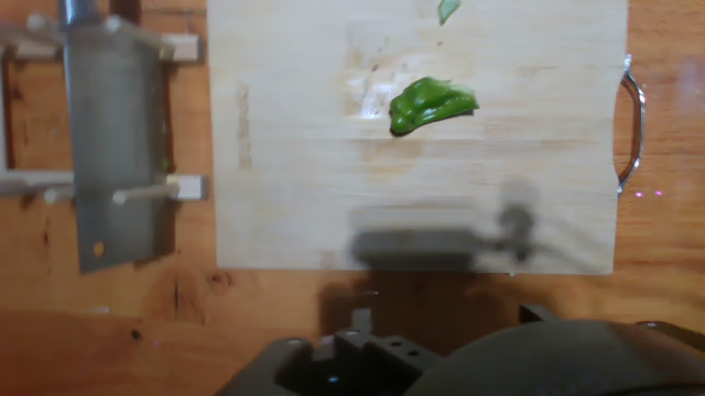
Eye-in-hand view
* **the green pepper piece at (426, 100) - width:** 0.034 m
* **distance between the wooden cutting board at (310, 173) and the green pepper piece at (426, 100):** 0.111 m
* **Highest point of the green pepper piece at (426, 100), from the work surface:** 0.043 m
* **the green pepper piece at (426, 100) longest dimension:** 0.064 m
